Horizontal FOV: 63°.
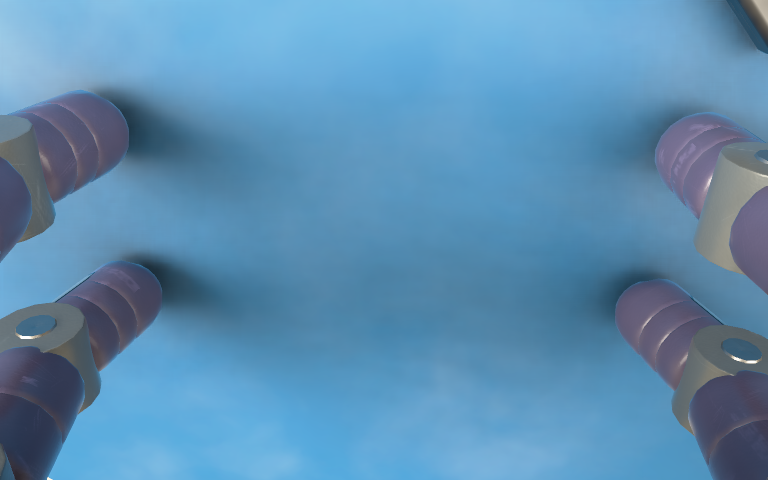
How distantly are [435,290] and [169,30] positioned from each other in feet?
0.302

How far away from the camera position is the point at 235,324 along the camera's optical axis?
0.586 ft

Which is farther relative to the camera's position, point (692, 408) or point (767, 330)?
point (767, 330)

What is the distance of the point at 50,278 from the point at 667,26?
16.7 centimetres

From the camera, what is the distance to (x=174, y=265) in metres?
0.169

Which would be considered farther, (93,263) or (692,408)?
(93,263)

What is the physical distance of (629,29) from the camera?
138 mm

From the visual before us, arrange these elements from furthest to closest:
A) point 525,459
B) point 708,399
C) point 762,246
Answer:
point 525,459 → point 708,399 → point 762,246

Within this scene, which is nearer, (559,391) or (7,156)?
(7,156)

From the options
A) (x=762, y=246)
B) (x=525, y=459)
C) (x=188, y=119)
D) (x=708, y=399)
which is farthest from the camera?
(x=525, y=459)

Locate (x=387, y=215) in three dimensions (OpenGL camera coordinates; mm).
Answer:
(1, 6, -161)

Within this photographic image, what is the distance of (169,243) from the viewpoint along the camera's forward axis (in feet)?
0.544

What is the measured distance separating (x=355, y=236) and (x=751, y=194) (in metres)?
0.090

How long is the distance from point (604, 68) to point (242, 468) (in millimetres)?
163

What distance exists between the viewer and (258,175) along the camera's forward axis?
15.6 centimetres

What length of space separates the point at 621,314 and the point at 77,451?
174 millimetres

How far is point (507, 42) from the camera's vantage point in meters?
0.139

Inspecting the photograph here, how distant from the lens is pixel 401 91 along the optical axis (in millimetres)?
145

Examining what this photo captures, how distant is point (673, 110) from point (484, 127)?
0.144ft

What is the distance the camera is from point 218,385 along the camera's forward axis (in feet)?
0.623

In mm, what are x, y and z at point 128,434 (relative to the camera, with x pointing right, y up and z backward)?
(-81, -62, -200)

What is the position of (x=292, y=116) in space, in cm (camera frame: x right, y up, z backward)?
(-2.2, 2.9, -14.9)

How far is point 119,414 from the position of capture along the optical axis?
0.644ft
